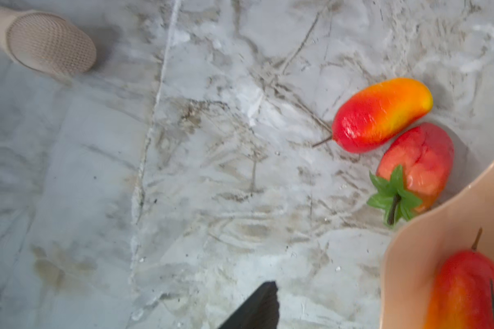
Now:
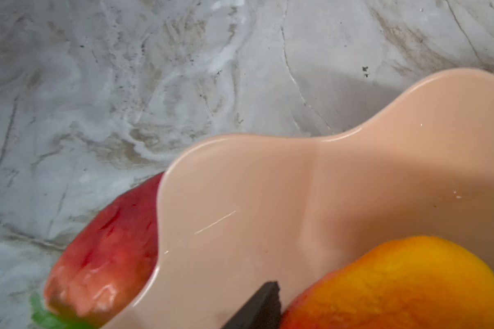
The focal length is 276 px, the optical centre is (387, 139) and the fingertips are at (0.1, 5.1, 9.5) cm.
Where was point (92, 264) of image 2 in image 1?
[423, 164]
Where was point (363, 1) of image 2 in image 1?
out of view
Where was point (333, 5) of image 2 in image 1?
out of view
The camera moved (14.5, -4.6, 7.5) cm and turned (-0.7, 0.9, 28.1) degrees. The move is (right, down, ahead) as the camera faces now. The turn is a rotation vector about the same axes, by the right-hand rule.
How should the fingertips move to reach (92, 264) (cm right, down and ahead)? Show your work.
Same point in image 1: (423, 164)
Lens distortion: small
Corrected for the turn = (423, 164) rotated by (0.7, -0.9, -28.1) degrees = (425, 142)
Shift in x = 425 - 92 = 333 px
Pixels from centre = 425 - 387 = 38 px
Depth = (focal length · move right - pixels from centre · move ahead) / shift = (276 · 14.5 - 38 · 7.5) / 333 = (4002 - 285) / 333 = 3717 / 333 = 11.2 cm
Right of the camera ≈ -12.0 cm
Down from the camera ≈ 4.8 cm
Offset = (right, down, depth) - fingertips = (-12.0, 4.8, 11.2) - (0.1, 5.1, 9.5) = (-12.1, -0.3, 1.7) cm
Is that point where the fingertips would close? no
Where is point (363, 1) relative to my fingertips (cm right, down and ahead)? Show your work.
Same point in image 1: out of view, so can't triangulate
Depth by eye ≈ 18.0 cm
Right of the camera ≈ -1.6 cm
Down from the camera ≈ -8.4 cm
Offset = (right, down, depth) - fingertips = (-1.6, -8.4, 18.0) - (0.1, 5.1, 9.5) = (-1.7, -13.5, 8.5) cm
Is that point where the fingertips would close? no
